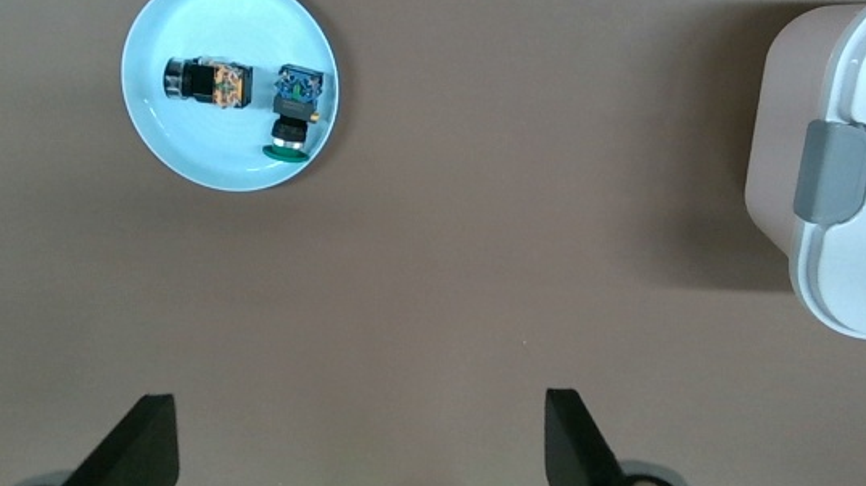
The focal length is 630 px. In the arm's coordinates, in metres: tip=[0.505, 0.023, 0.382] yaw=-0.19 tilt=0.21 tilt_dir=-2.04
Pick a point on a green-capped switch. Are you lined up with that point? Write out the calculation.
Green-capped switch: pixel (295, 116)
Where the gripper would land: (418, 108)
Offset right in the picture ≈ -0.101 m
Offset up in the picture ≈ 0.000 m
Picture right, in the arm's axes = (cos(yaw), sin(yaw)) = (cos(-0.19), sin(-0.19)) = (0.982, -0.189)
Picture up, in the arm's axes = (-sin(yaw), cos(yaw)) = (0.189, 0.982)
Move = offset right × picture right + offset up × picture up = -0.101 × (0.982, -0.189) + 0.000 × (0.189, 0.982) = (-0.099, 0.019) m
Goal = tip + move = (0.505, 0.023) + (-0.099, 0.019) = (0.406, 0.042) m
Length of the move = √((-0.099)² + 0.019²) = 0.101 m
Lined up (within 0.02 m)? 0.101 ≥ 0.02, so no
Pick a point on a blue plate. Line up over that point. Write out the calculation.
Blue plate: pixel (214, 148)
Where the gripper would land: (418, 108)
Offset right in the picture ≈ -0.180 m
Offset up in the picture ≈ -0.034 m
Picture right, in the arm's axes = (cos(yaw), sin(yaw)) = (cos(-0.19), sin(-0.19)) = (0.982, -0.189)
Picture up, in the arm's axes = (-sin(yaw), cos(yaw)) = (0.189, 0.982)
Move = offset right × picture right + offset up × picture up = -0.180 × (0.982, -0.189) + (-0.034) × (0.189, 0.982) = (-0.183, 0.001) m
Goal = tip + move = (0.505, 0.023) + (-0.183, 0.001) = (0.322, 0.024) m
Length of the move = √((-0.183)² + 0.001²) = 0.183 m
Lined up to begin with (within 0.02 m)? 0.183 ≥ 0.02, so no
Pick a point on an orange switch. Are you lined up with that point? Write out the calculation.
Orange switch: pixel (203, 81)
Where the gripper would land: (418, 108)
Offset right in the picture ≈ -0.174 m
Offset up in the picture ≈ 0.031 m
Picture right, in the arm's axes = (cos(yaw), sin(yaw)) = (cos(-0.19), sin(-0.19)) = (0.982, -0.189)
Picture up, in the arm's axes = (-sin(yaw), cos(yaw)) = (0.189, 0.982)
Move = offset right × picture right + offset up × picture up = -0.174 × (0.982, -0.189) + 0.031 × (0.189, 0.982) = (-0.165, 0.063) m
Goal = tip + move = (0.505, 0.023) + (-0.165, 0.063) = (0.340, 0.086) m
Length of the move = √((-0.165)² + 0.063²) = 0.177 m
Lined up (within 0.02 m)? 0.177 ≥ 0.02, so no
